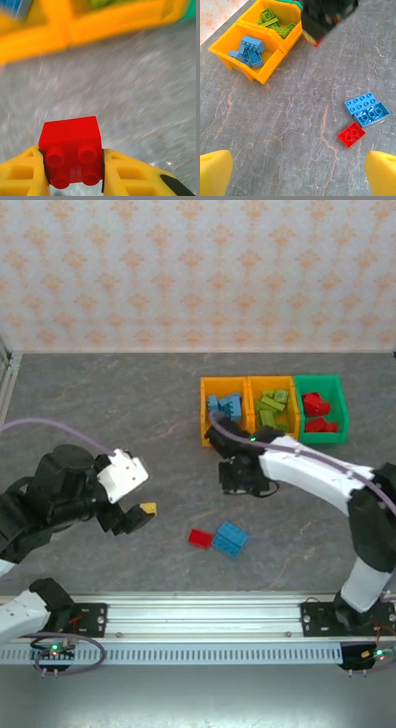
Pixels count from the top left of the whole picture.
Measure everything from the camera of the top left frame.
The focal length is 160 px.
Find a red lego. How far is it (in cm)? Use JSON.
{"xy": [71, 149], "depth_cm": 8.2}
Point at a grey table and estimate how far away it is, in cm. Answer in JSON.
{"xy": [141, 94], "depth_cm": 20.4}
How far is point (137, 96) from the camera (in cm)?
20.5
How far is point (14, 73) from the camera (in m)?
0.231
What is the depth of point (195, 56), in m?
0.191
